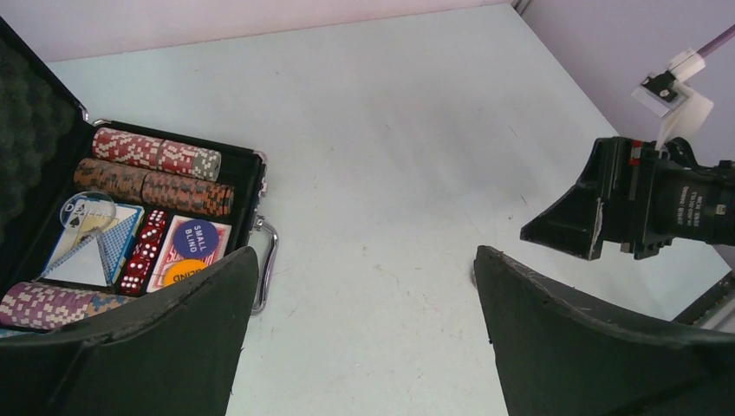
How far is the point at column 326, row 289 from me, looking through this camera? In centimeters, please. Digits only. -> 46.0
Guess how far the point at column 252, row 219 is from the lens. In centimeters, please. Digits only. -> 43.8
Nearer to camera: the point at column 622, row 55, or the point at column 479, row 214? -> point at column 479, row 214
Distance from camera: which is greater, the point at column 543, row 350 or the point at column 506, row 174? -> point at column 506, row 174
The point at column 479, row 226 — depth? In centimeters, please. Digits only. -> 56.1
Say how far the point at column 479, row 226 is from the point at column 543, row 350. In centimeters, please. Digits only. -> 48.6
